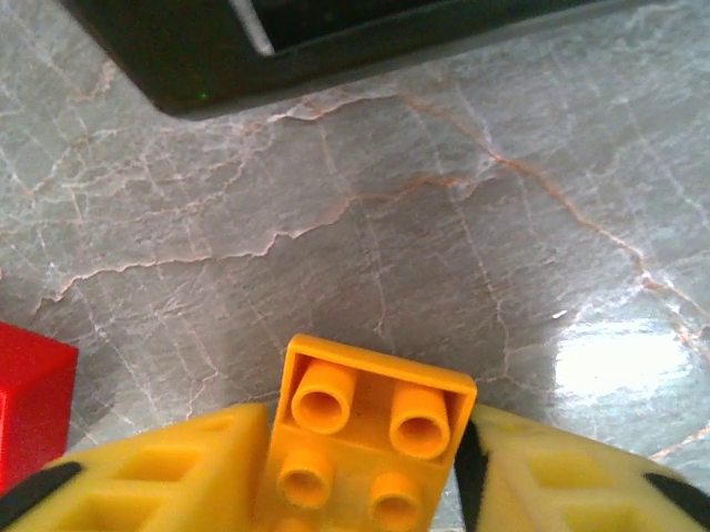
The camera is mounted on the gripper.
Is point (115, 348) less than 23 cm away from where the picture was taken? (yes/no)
yes
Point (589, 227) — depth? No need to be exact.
8 cm
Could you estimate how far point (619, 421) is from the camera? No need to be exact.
9 cm
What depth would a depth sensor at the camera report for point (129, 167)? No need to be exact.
9 cm
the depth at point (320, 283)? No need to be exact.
9 cm
